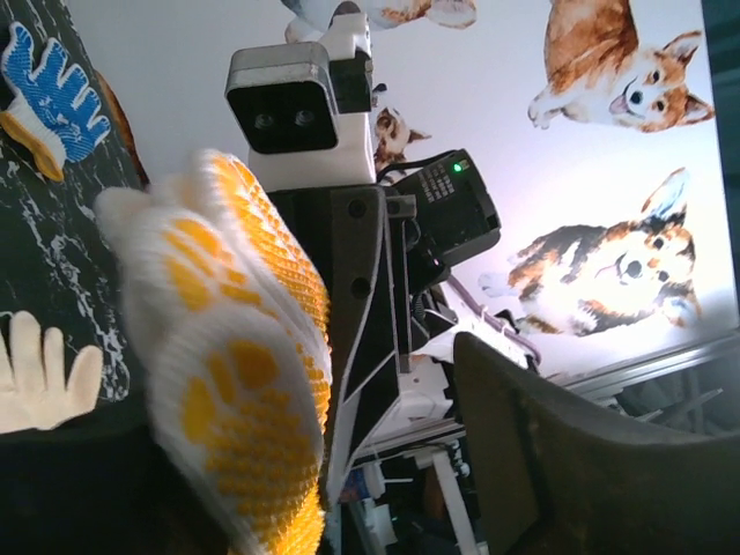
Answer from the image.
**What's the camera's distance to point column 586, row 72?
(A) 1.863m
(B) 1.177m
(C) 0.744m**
C

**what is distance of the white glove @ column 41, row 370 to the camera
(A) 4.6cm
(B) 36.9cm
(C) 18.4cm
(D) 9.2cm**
B

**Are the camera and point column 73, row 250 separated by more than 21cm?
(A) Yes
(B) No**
A

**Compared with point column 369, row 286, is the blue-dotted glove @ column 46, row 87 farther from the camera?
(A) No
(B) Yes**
B

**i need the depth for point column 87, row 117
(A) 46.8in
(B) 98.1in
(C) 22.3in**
C

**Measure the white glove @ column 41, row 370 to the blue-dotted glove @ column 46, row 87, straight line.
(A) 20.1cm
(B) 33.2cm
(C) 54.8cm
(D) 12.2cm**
B

